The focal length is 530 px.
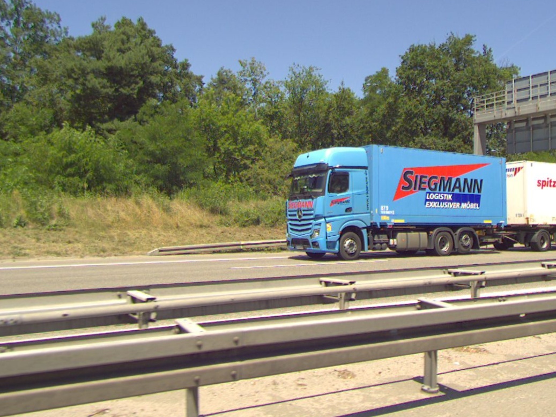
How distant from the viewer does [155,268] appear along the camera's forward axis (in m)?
13.8

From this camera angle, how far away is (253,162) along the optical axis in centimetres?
3555

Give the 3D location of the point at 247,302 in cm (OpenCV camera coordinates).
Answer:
(-29, 86, 511)

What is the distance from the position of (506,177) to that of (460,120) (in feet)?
106

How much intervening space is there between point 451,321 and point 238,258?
44.6 ft

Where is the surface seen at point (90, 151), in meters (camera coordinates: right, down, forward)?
(-9.09, -2.67, 25.80)

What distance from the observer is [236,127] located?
3946 cm

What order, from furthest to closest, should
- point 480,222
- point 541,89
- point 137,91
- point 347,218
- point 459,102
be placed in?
point 459,102, point 137,91, point 541,89, point 480,222, point 347,218

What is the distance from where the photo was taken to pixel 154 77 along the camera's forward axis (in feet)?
128

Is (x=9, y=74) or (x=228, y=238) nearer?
(x=228, y=238)

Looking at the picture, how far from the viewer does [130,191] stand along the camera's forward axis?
25.8 meters

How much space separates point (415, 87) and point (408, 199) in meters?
31.1

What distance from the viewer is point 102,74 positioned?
3676 centimetres

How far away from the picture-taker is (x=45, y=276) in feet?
39.7

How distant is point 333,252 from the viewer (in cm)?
2029

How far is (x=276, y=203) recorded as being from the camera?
28206 mm

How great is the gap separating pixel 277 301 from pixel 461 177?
1806 cm

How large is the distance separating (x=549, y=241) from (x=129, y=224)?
772 inches

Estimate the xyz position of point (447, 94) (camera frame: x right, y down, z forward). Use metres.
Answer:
(14.35, -9.27, 44.29)

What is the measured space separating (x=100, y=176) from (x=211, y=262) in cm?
1431

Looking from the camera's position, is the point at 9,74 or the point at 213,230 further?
the point at 9,74

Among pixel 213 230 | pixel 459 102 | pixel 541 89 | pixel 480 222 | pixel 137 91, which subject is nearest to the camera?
pixel 480 222

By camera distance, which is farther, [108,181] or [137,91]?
[137,91]
